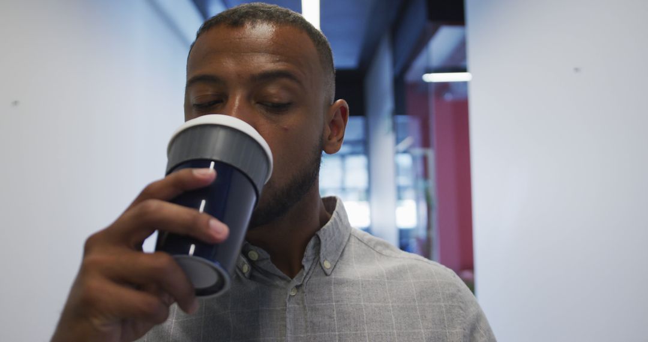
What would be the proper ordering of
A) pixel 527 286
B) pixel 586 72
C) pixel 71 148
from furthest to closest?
pixel 71 148, pixel 527 286, pixel 586 72

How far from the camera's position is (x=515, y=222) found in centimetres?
175

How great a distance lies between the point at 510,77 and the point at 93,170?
1.99 meters

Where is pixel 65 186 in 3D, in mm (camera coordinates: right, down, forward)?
(-1148, 68, 1962)

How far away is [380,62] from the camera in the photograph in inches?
239

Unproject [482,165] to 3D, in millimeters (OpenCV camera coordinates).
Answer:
(732, -26, 2035)

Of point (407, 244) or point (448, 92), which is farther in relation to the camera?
point (407, 244)

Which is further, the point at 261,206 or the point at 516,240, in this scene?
the point at 516,240

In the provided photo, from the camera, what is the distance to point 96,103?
222cm

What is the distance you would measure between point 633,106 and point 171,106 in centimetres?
322

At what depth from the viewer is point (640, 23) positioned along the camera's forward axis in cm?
114

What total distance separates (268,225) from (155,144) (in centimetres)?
259

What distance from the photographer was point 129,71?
261 centimetres

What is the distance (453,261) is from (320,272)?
149 inches

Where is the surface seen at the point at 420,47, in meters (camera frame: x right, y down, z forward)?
(0.95, -1.21, 4.32)

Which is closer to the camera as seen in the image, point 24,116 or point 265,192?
point 265,192

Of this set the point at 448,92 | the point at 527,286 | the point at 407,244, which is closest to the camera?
the point at 527,286

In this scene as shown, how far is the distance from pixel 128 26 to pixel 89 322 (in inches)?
98.7

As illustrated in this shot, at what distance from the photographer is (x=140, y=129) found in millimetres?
2836

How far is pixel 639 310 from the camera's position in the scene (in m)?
1.14

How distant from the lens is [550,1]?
157 cm

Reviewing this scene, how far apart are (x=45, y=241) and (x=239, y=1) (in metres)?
2.61

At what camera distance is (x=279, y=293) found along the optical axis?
2.71ft
